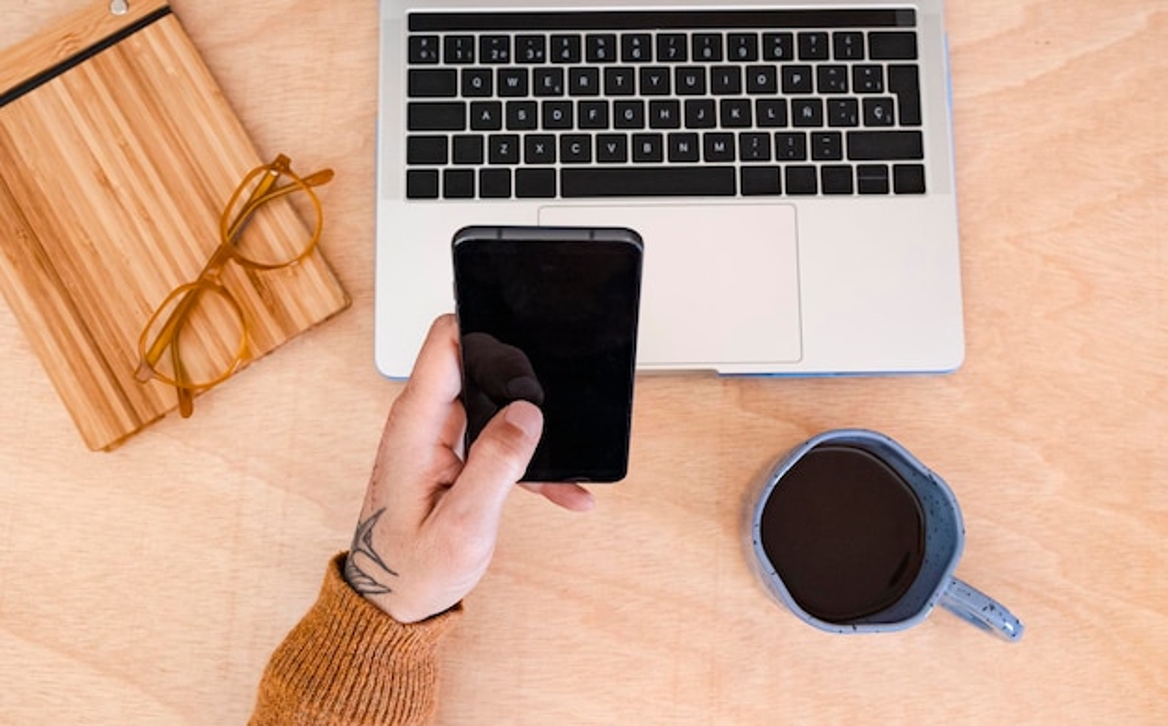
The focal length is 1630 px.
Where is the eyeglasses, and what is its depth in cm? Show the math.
Position in the image: (208, 305)
Edges: (166, 383), (295, 174)
Apparent size = √((295 - 166)² + (383 - 174)²) = 246 px
True size ≈ 12.3 cm
Distance = focal length · true size / apparent size = 1630 · 12.3 / 246 = 81.5 cm
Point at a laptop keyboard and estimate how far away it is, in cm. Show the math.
Position in the image: (663, 103)
Edges: (409, 107), (920, 103)
Apparent size = √((920 - 409)² + (107 - 103)²) = 511 px
True size ≈ 25.8 cm
Distance = focal length · true size / apparent size = 1630 · 25.8 / 511 = 82.3 cm
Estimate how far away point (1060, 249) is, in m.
0.835
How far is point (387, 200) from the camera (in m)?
0.814
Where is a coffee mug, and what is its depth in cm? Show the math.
Position in the image: (864, 538)
Edges: (765, 480), (1021, 633)
Apparent size = √((1021 - 765)² + (633 - 480)²) = 298 px
True size ≈ 14.3 cm
Distance = focal length · true size / apparent size = 1630 · 14.3 / 298 = 78.2 cm
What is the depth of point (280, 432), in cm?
81.8
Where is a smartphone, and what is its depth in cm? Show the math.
Position in the image: (553, 340)
Edges: (527, 228), (584, 480)
Apparent size = √((584 - 527)² + (480 - 228)²) = 258 px
True size ≈ 11.7 cm
Distance = focal length · true size / apparent size = 1630 · 11.7 / 258 = 73.9 cm
